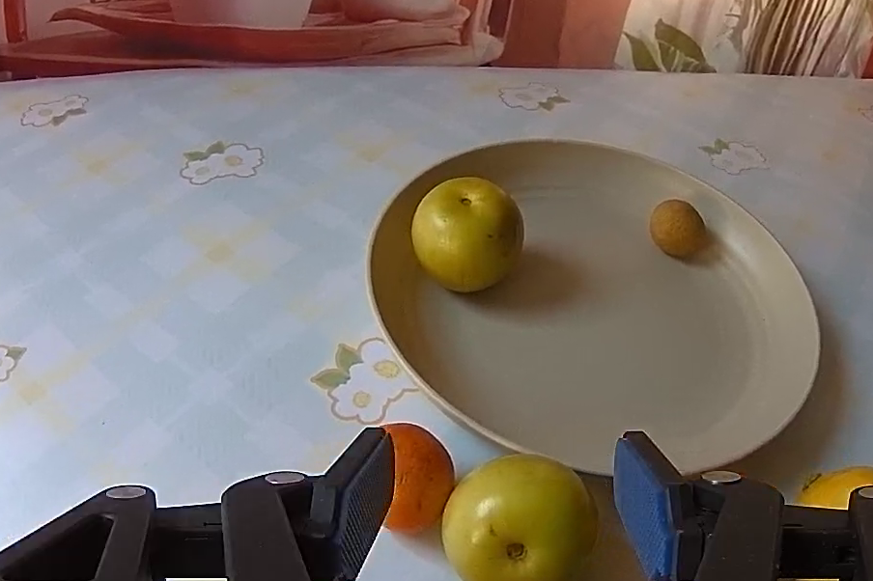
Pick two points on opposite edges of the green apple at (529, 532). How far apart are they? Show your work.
Actual size ≈ 4.1 cm
Edges: (451, 493), (585, 560)
Size in pixels = √((585 - 451)² + (560 - 493)²) = 150 px
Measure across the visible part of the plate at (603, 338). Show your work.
Actual size ≈ 17.8 cm
Edges: (370, 244), (815, 370)
Size in pixels = √((815 - 370)² + (370 - 244)²) = 462 px
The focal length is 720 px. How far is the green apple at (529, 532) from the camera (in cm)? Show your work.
Distance = focal length · actual size / size in pixels = 720 · 4.1 / 150 = 19.7 cm
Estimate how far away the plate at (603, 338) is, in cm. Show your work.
Distance = focal length · actual size / size in pixels = 720 · 17.8 / 462 = 27.7 cm
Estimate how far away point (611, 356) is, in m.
0.277
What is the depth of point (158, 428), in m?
0.227
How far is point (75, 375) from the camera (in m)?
0.235
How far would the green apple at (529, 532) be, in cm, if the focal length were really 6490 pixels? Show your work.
Distance = focal length · actual size / size in pixels = 6490 · 4.1 / 150 = 177.4 cm
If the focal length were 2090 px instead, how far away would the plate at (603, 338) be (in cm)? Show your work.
Distance = focal length · actual size / size in pixels = 2090 · 17.8 / 462 = 80.5 cm
